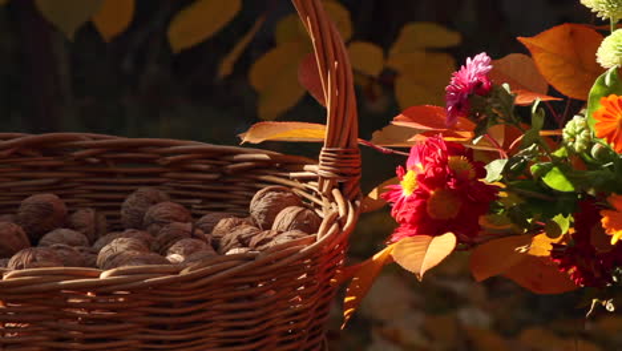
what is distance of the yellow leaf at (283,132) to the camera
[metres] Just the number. 0.939
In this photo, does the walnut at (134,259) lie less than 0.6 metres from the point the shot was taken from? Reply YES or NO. NO
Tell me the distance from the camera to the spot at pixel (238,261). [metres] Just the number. 0.847
